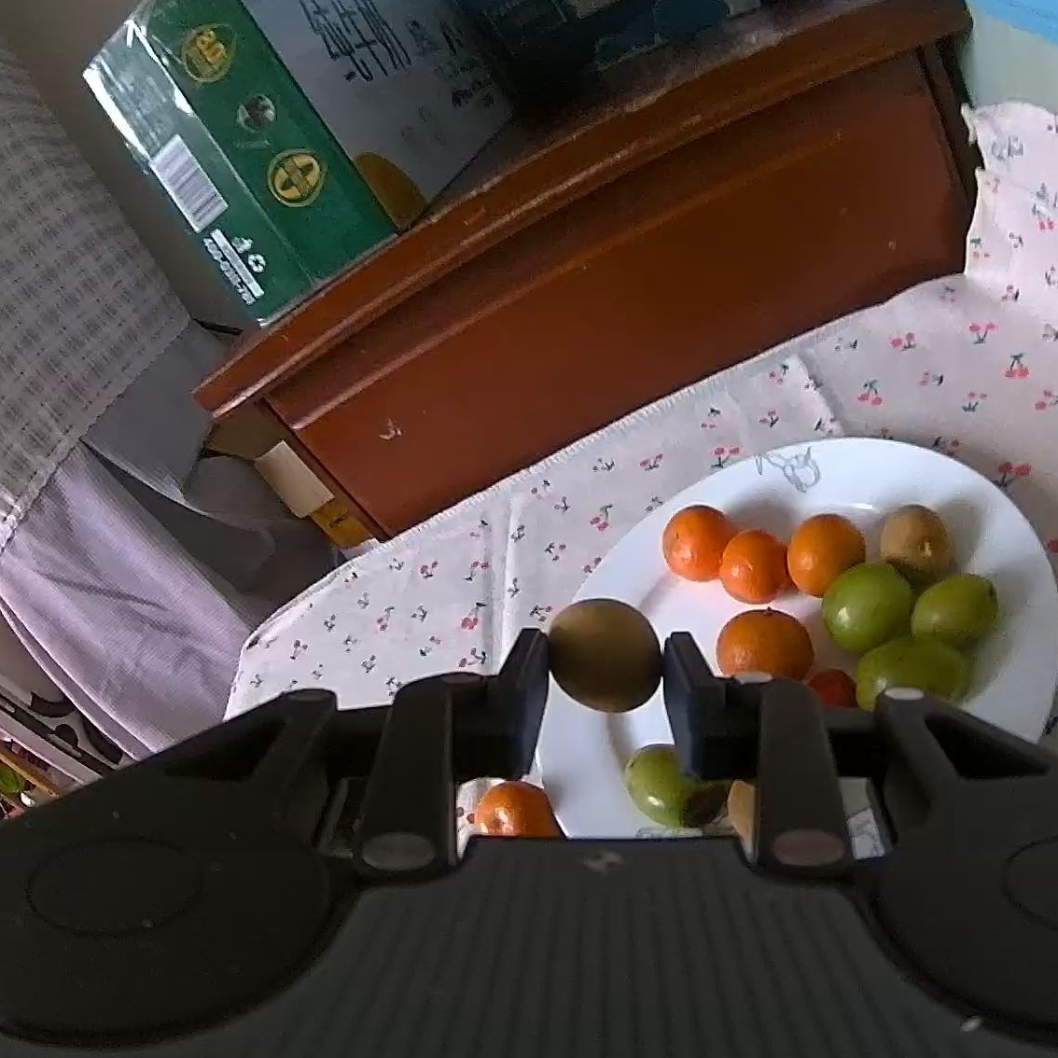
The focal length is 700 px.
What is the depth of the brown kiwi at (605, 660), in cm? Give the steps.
Actual size ≈ 2.3 cm
Opposite edges: (605, 599), (605, 712)
Apparent size = 712 - 599 = 113 px
Distance = focal length · actual size / apparent size = 700 · 2.3 / 113 = 14.2 cm
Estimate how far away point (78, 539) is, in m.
0.502
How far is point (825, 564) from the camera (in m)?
0.238
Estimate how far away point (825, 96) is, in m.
0.294
